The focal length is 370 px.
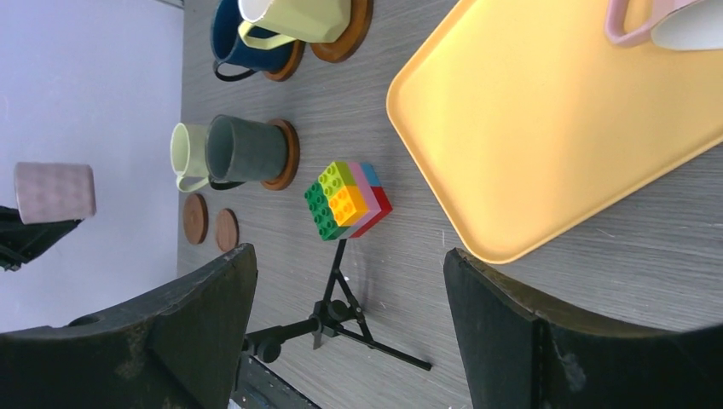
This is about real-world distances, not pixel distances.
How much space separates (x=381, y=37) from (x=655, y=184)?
0.305 meters

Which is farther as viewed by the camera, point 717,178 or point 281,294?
point 281,294

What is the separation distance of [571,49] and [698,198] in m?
0.137

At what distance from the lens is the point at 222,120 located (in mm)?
502

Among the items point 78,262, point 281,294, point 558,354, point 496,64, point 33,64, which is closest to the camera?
point 558,354

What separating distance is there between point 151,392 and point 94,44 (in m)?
0.962

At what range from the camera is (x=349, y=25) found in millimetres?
442

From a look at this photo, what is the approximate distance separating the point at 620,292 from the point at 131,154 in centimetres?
94.9

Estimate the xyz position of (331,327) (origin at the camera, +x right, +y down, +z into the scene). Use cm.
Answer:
(-2.7, 12.5, 39.0)

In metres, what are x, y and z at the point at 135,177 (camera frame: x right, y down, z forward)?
(-0.525, -0.075, 0.870)

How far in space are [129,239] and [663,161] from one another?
986 millimetres

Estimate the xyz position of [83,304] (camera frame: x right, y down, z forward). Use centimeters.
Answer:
(-62.0, 21.7, 82.8)

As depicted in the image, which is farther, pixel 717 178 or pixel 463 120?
pixel 463 120

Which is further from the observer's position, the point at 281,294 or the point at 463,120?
the point at 281,294

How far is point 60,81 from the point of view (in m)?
0.750

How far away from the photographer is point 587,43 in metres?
0.275

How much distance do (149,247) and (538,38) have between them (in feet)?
3.056

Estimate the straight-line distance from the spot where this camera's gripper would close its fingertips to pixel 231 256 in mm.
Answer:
46

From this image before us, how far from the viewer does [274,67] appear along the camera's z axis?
537mm

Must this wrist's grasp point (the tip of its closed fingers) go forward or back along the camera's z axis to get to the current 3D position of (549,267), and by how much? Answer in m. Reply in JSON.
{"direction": "forward", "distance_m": 0.149}

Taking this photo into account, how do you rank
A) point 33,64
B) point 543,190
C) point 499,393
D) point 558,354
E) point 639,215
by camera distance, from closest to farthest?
point 558,354 → point 499,393 → point 639,215 → point 543,190 → point 33,64

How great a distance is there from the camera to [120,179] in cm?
84.8

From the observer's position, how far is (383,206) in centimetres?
40.5

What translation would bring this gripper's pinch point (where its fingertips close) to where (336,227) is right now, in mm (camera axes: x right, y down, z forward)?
(-19, 2, 245)

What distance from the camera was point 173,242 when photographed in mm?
949

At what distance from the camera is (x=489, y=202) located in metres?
0.331

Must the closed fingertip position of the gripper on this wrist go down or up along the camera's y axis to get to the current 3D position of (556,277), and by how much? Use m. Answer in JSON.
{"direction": "down", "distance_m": 0.037}
